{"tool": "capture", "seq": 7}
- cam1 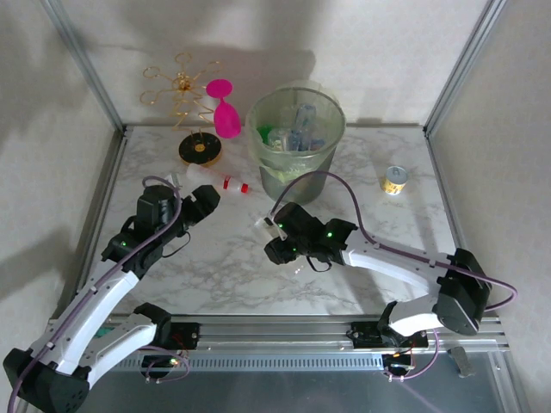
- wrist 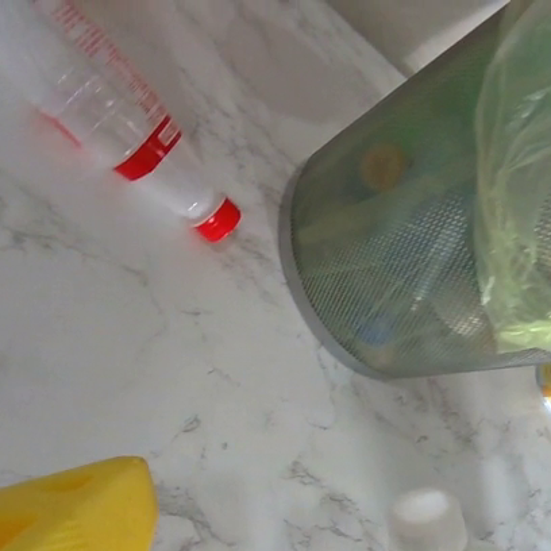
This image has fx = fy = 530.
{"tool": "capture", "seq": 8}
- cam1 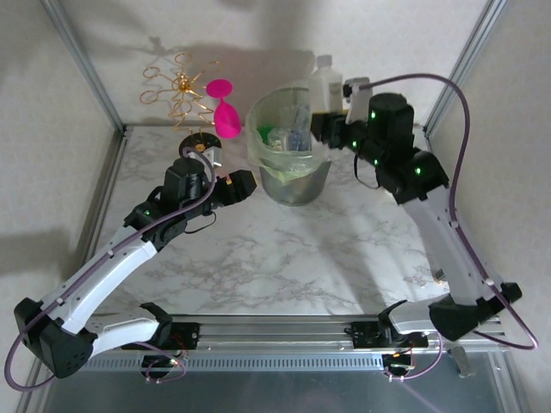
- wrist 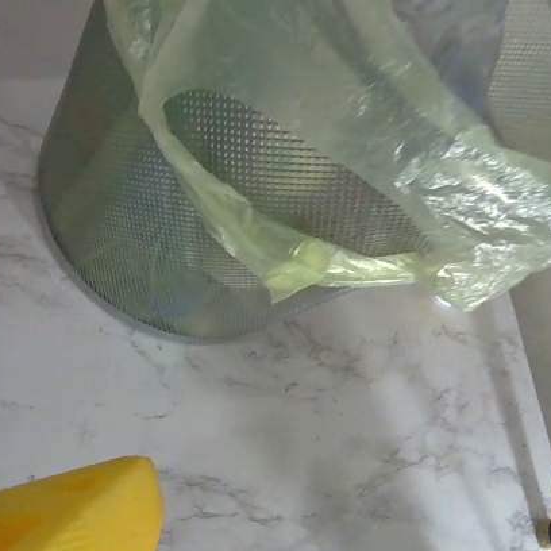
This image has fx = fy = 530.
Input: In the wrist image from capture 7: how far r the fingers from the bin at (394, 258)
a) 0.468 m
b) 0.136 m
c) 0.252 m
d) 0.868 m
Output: c
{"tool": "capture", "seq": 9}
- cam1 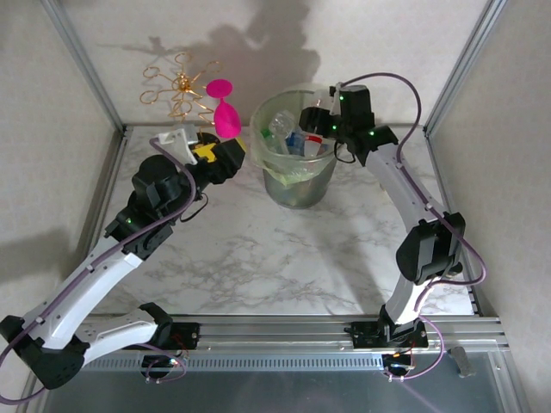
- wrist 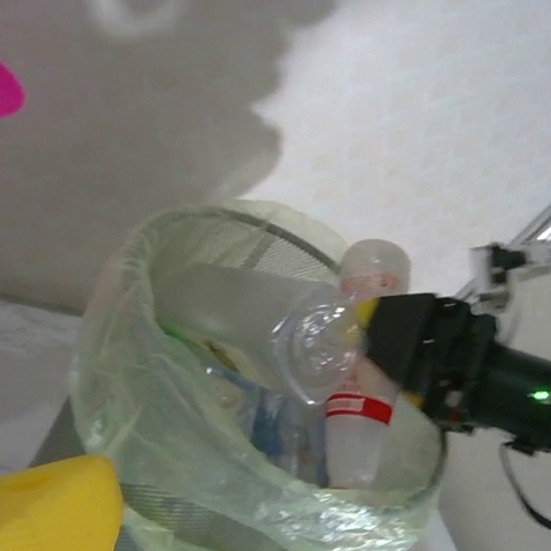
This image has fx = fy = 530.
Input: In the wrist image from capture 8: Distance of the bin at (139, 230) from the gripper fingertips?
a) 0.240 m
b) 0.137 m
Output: a
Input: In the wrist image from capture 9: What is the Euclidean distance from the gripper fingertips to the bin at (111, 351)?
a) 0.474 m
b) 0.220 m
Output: b
